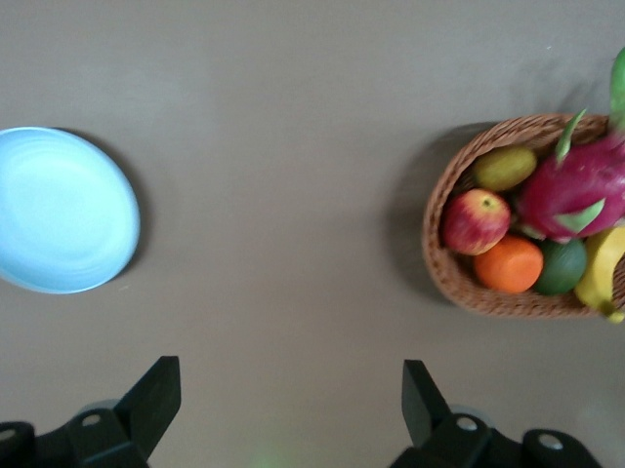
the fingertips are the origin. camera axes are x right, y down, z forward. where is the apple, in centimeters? (18.6, -8.6, 24.9)
